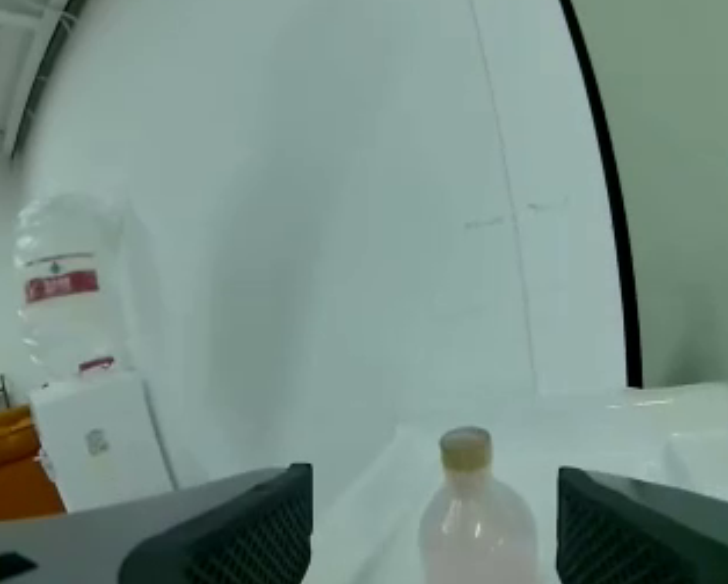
Looking at the bottle seen at (481, 538) and the spot at (362, 144), what sits nearer the lens is the bottle seen at (481, 538).
Of the spot at (659, 288) and the spot at (360, 499), the one nearer the lens is the spot at (360, 499).
The camera sees the spot at (671, 311) at a depth of 13.2 inches.
The camera is separated from the spot at (668, 207) by 13.0 inches.
Looking through the camera, the spot at (379, 267) is about 17.0 inches away.
The image puts the spot at (559, 19) at a depth of 10.8 inches.
